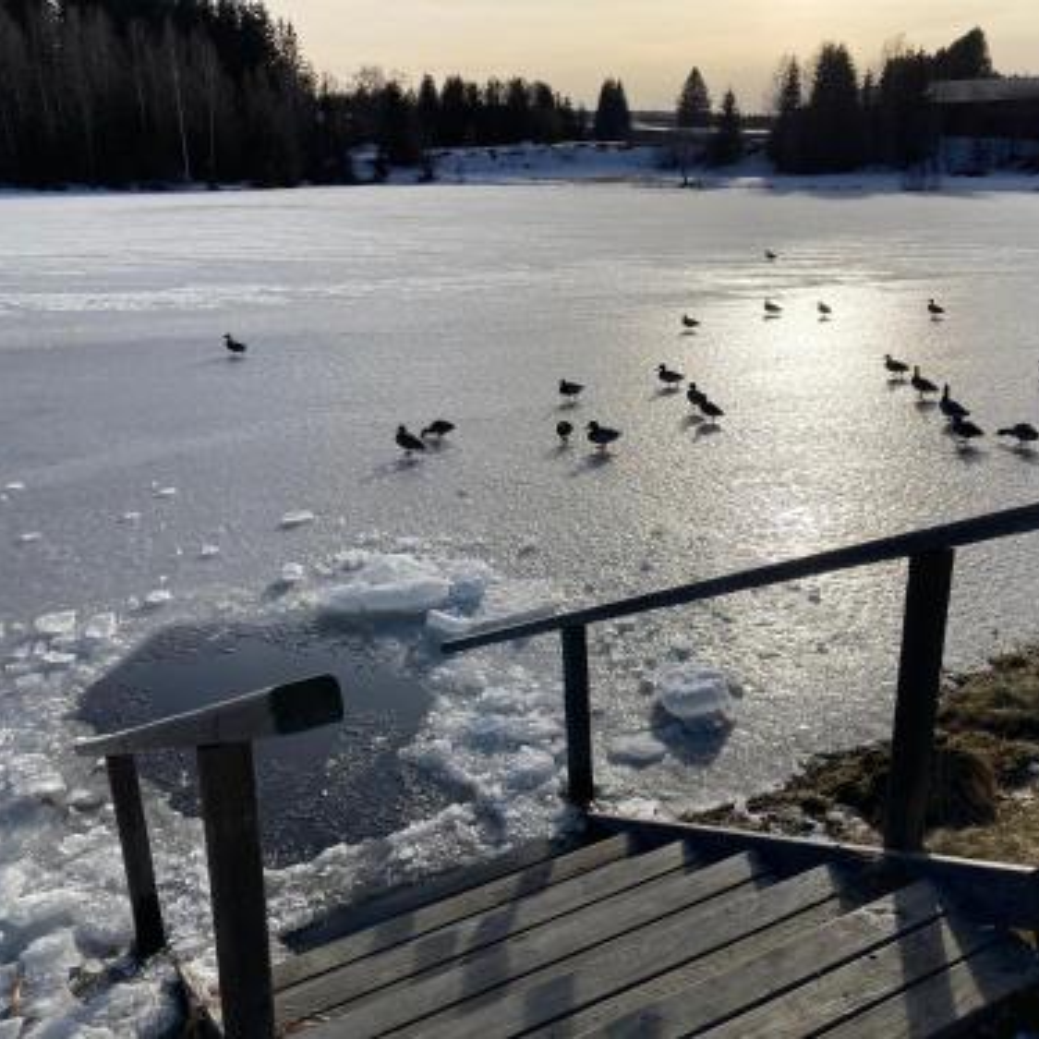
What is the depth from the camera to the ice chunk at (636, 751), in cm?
477.7
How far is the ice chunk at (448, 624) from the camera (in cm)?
592.6
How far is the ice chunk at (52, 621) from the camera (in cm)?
587.3
